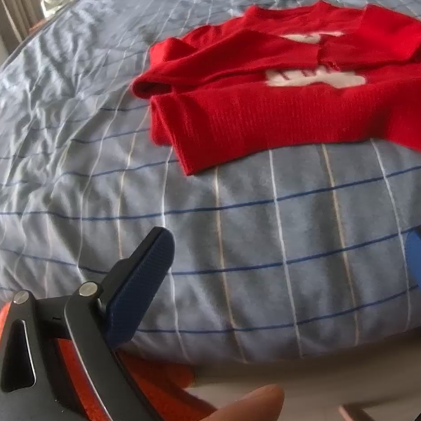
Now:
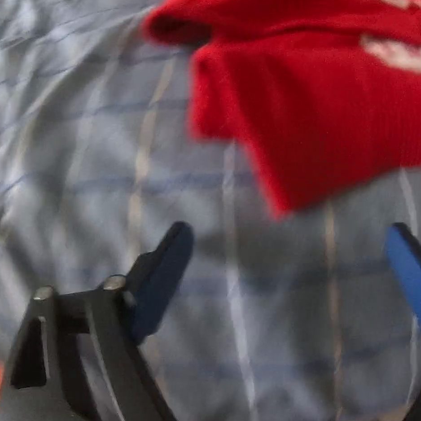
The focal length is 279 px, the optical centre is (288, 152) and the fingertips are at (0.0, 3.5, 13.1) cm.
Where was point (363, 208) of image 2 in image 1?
[238, 171]
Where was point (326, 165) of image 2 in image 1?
[214, 149]
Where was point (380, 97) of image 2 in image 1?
[246, 109]
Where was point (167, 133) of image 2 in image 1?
[142, 144]
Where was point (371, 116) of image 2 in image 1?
[240, 121]
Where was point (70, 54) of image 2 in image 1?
[91, 108]
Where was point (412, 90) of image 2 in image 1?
[272, 100]
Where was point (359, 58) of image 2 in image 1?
[237, 89]
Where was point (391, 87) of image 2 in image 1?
[255, 102]
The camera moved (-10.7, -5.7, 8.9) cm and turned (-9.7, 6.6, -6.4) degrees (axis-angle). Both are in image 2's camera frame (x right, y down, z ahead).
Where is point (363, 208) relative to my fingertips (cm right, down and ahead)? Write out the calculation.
Match in image 1: (238, 171)
Lens distortion: small
Corrected for the turn = (238, 171) rotated by (9.7, -6.6, 6.4) degrees = (204, 116)
Parallax in x = 204 − 363 = -159 px
Pixels from centre = 204 − 288 = -84 px
Depth = (focal length × move right − pixels from centre × move ahead) / parallax = (279 × (-10.7) − (-84) × 8.9) / (-159) = (-2985.3 − (-747.6)) / (-159) = -2237.7 / (-159) = 14.1 cm
Right of the camera = (x − centre x) × depth / focal length = (363 − 288) × 14.1 / 279 = 3.8 cm
Down from the camera = (y − centre y) × depth / focal length = (208 − 152) × 14.1 / 279 = 2.8 cm
From the fingertips = (right, down, depth) − fingertips = (3.8, 2.8, 14.1) − (0.0, 3.5, 13.1) = (3.8, -0.7, 1.0) cm
Would the fingertips close on that exact spot? maybe
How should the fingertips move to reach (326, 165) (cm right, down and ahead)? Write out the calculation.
Match in image 1: (214, 149)
Lens distortion: small
Corrected for the turn = (214, 149) rotated by (9.7, -6.6, 6.4) degrees = (180, 90)
Parallax in x = 180 − 326 = -146 px
Pixels from centre = 180 − 288 = -108 px
Depth = (focal length × move right − pixels from centre × move ahead) / parallax = (279 × (-10.7) − (-108) × 8.9) / (-146) = (-2985.3 − (-961.2)) / (-146) = -2024.1 / (-146) = 13.9 cm
Right of the camera = (x − centre x) × depth / focal length = (326 − 288) × 13.9 / 279 = 1.9 cm
Down from the camera = (y − centre y) × depth / focal length = (165 − 152) × 13.9 / 279 = 0.6 cm
From the fingertips = (right, down, depth) − fingertips = (1.9, 0.6, 13.9) − (0.0, 3.5, 13.1) = (1.9, -2.9, 0.8) cm
Would the fingertips close on that exact spot? no
